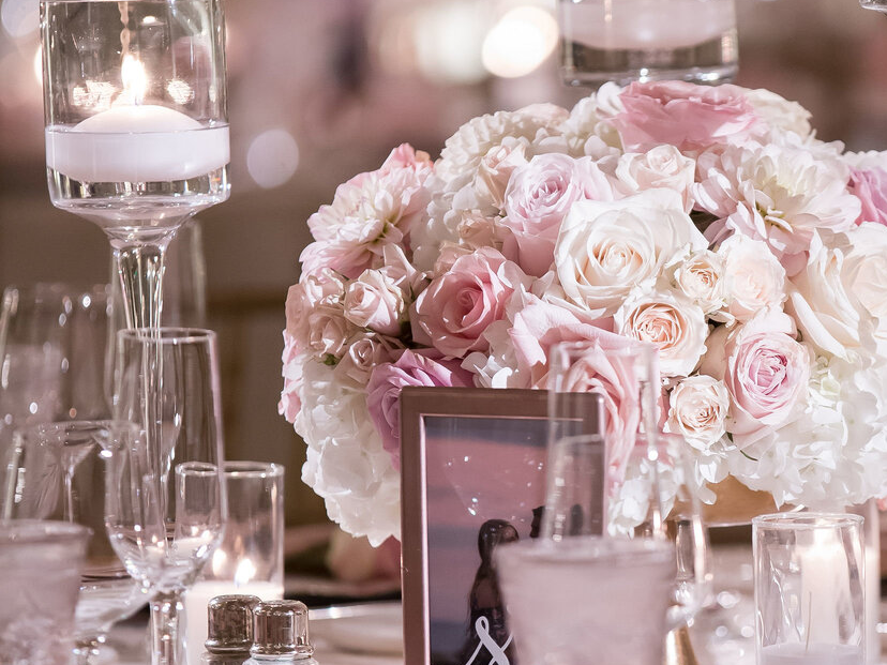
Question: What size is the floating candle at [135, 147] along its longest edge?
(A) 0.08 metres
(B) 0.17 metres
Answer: (A)

